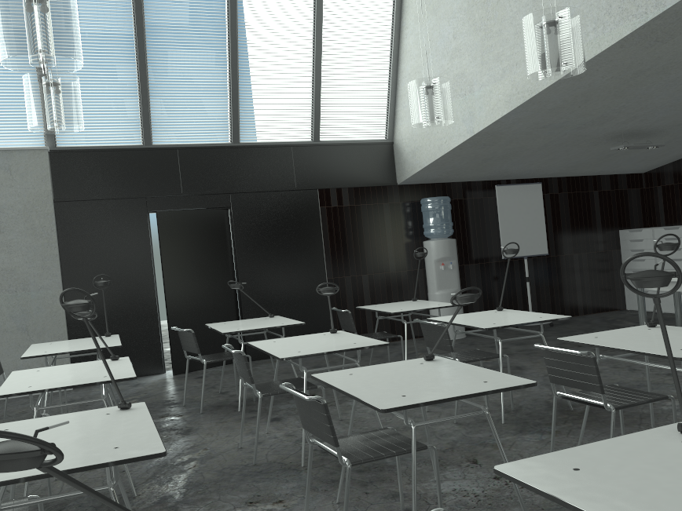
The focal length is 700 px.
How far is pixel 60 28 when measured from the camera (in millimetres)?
3254

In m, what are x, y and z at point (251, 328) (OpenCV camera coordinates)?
(-0.74, 0.60, 5.76)

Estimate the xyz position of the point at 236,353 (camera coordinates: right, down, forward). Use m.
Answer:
(-0.66, 0.62, 4.41)

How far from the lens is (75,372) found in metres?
4.17

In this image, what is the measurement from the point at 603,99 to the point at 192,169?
4.45m

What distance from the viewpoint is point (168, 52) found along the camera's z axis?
7638 mm

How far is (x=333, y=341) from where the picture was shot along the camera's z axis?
4.58m

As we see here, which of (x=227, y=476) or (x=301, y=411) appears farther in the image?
(x=227, y=476)

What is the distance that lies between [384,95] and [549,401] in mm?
4807

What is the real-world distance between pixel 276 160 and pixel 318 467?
4906mm

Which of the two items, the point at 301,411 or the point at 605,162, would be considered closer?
the point at 301,411

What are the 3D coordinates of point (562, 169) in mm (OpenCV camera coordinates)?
(2969, -1150, 9274)

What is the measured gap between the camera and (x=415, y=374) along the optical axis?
3.23m

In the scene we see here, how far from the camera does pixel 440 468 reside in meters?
3.87

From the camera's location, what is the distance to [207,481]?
4.01 meters

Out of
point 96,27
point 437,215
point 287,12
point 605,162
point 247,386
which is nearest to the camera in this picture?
point 247,386

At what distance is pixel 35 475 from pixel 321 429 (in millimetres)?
1098

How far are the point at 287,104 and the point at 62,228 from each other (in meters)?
2.88

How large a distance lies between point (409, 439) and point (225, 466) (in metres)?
1.64

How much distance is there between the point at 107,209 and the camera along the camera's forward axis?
767 centimetres

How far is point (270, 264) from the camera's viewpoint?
8286mm

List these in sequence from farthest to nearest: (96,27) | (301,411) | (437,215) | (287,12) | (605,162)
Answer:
1. (605,162)
2. (437,215)
3. (287,12)
4. (96,27)
5. (301,411)

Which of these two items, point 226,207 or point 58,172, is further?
point 226,207
